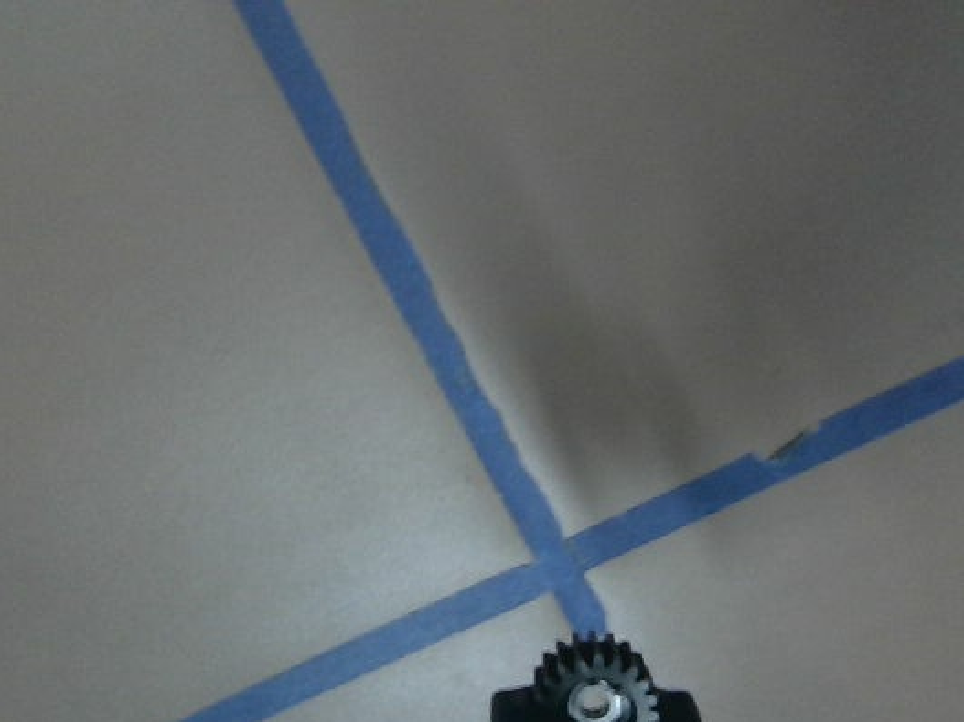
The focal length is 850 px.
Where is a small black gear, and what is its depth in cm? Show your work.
Location: (591, 686)
Endpoints: (539, 711), (653, 692)
Span in pixels = √((653 − 539)² + (711 − 692)²) = 116 px
Physical span ≈ 2.0 cm
Distance from the camera = focal length × physical span ÷ span in pixels = 850 × 2.0 ÷ 116 = 14.7 cm
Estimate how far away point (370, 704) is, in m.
0.22
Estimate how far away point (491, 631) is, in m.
0.21
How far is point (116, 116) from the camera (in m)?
0.19
